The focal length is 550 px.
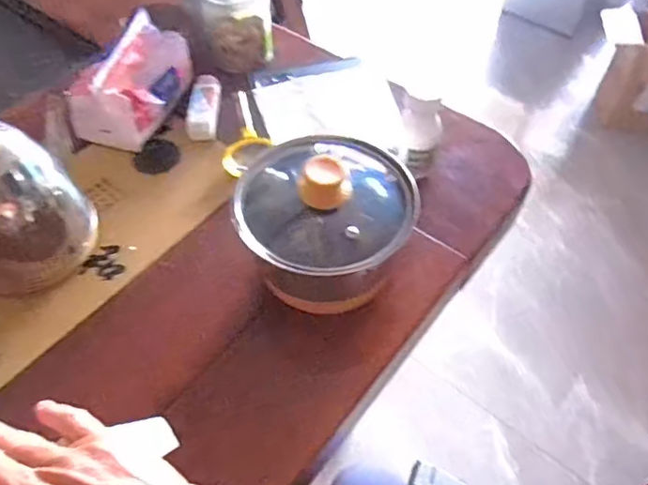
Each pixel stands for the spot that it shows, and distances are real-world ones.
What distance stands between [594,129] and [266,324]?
1451mm

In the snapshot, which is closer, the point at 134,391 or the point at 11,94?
the point at 134,391

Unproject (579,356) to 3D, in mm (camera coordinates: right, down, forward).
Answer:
(583, 261, 1246)

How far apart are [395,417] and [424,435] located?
0.226 feet

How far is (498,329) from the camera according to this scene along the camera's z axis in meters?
1.289

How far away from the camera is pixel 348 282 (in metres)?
0.543

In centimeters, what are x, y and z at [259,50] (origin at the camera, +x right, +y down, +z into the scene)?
(-8.7, -26.1, 75.4)

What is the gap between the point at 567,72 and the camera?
197.1cm

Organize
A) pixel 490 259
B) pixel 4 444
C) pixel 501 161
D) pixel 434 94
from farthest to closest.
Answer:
pixel 434 94, pixel 490 259, pixel 501 161, pixel 4 444

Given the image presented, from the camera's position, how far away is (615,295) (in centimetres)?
134.5

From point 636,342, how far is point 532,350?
26.0 centimetres

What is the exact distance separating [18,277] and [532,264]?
118.0 cm

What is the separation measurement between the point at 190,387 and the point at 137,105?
0.337m

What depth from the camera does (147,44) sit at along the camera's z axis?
661 millimetres

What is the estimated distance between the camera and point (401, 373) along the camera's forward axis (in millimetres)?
1219

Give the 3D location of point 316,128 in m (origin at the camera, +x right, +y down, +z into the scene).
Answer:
(-0.008, -0.135, 0.658)

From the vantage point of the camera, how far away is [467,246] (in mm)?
583

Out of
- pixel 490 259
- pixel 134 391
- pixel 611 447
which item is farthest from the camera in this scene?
pixel 490 259

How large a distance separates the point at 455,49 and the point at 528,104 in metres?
0.351

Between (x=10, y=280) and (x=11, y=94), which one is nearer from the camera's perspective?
(x=10, y=280)

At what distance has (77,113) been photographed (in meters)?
0.654

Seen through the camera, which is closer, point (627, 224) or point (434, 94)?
point (627, 224)

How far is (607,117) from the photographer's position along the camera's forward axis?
1599mm
